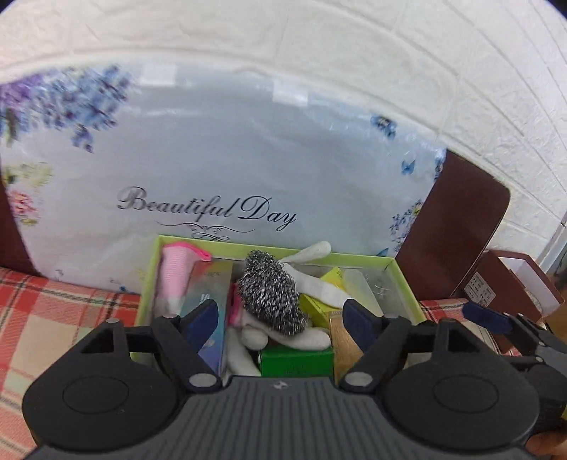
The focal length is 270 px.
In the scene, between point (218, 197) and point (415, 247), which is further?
point (415, 247)

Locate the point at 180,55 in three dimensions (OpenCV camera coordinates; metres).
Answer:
(-0.082, -0.153, 0.168)

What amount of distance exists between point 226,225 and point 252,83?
134mm

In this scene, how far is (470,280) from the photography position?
17.04 inches

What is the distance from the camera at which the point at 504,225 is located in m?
0.383

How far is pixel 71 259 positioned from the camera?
244 mm

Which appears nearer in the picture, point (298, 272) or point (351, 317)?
point (351, 317)

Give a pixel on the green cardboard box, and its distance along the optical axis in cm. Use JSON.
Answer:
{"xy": [402, 279], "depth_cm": 29.1}

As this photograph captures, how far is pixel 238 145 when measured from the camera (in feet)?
0.679

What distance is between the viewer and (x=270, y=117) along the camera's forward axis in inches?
7.76

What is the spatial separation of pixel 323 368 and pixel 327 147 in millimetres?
189

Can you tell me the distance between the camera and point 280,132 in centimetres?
20.6

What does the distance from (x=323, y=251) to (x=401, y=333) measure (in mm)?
176

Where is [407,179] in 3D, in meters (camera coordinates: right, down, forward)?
(0.138, -0.064, 0.255)

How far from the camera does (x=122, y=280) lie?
278 mm

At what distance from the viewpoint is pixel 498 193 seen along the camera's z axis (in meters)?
0.296

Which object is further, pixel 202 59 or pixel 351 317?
pixel 202 59

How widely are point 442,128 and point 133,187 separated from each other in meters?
0.336

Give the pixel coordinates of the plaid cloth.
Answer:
(53, 318)
